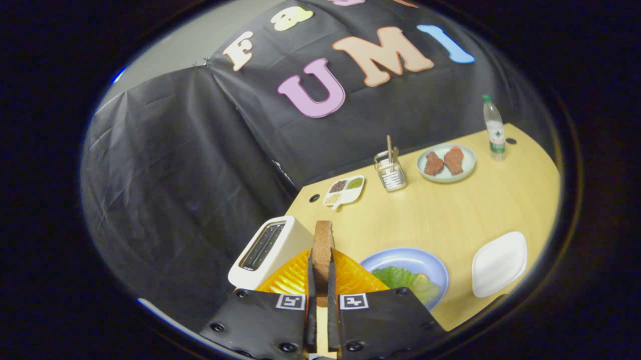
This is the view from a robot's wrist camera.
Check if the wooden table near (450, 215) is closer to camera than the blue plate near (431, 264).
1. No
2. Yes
1.

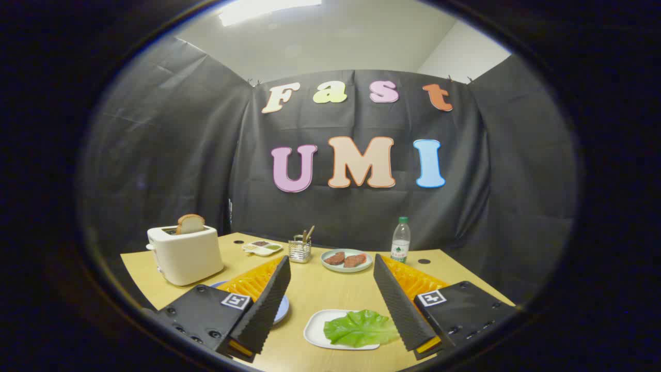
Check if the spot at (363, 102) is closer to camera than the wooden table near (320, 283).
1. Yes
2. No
2.

